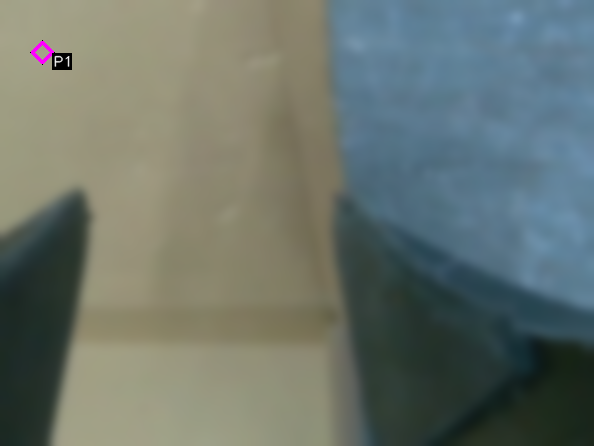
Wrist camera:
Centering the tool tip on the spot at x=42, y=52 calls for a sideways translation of 6.3 cm left.
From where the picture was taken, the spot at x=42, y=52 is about 21.6 cm away.
